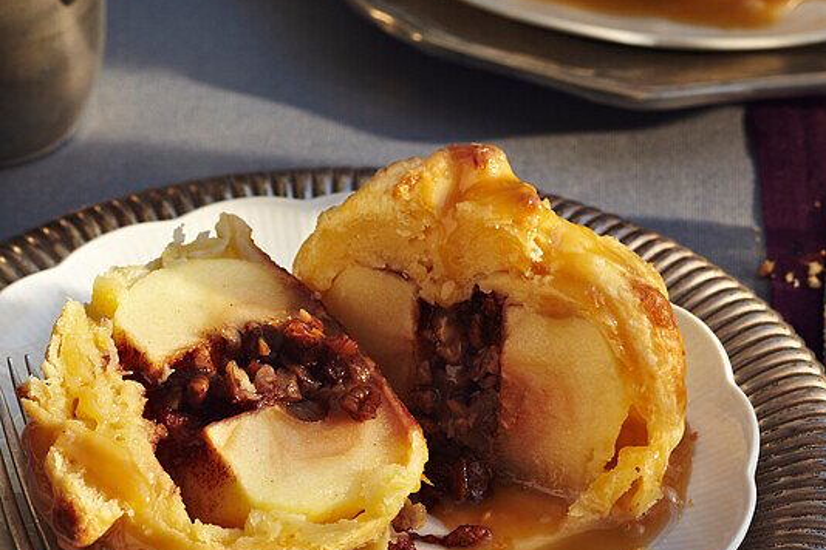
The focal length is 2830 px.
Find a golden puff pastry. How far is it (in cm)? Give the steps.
Position in the image: (215, 424)
Edge pixels: (45, 360), (406, 499)
Apparent size = √((406 − 45)² + (499 − 360)²) = 387 px
Actual size ≈ 10.0 cm
Depth = focal length × actual size / apparent size = 2830 × 10.0 / 387 = 73.1 cm
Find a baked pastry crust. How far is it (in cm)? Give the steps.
Position in the image: (146, 498)
Edge pixels: (27, 385), (384, 541)
Apparent size = √((384 − 27)² + (541 − 385)²) = 390 px
Actual size ≈ 9.8 cm
Depth = focal length × actual size / apparent size = 2830 × 9.8 / 390 = 71.1 cm
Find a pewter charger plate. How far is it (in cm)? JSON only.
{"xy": [582, 51], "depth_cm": 92.2}
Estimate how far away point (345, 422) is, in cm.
73.9
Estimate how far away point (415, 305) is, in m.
0.768
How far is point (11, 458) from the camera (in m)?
0.736
